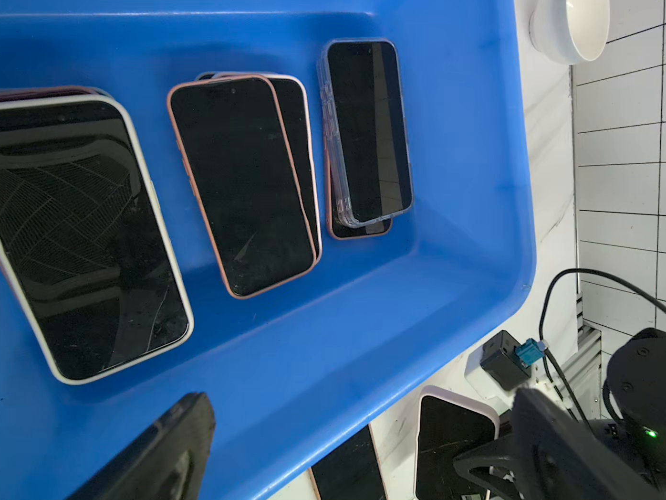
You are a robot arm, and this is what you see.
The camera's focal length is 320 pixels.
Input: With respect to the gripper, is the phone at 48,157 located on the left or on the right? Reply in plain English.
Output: The phone at 48,157 lies to the gripper's left.
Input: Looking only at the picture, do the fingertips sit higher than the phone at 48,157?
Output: No.
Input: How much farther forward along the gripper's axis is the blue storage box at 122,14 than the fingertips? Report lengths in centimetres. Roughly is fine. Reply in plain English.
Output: The remaining forward travel before the fingers are even with the blue storage box at 122,14 is 19 cm.
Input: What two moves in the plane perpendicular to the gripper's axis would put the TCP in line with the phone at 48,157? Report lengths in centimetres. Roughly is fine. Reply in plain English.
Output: The alignment correction needed for the phone at 48,157 in gripper coordinates is 16 cm left and 4 cm up.
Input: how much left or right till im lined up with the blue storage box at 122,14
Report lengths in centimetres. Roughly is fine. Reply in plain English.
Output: The left-right offset of the blue storage box at 122,14 with respect to the end effector is 15 cm left.
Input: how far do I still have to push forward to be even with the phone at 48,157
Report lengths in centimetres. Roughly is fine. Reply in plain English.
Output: The approach depth from the fingertips to the phone at 48,157 is about 10 cm.
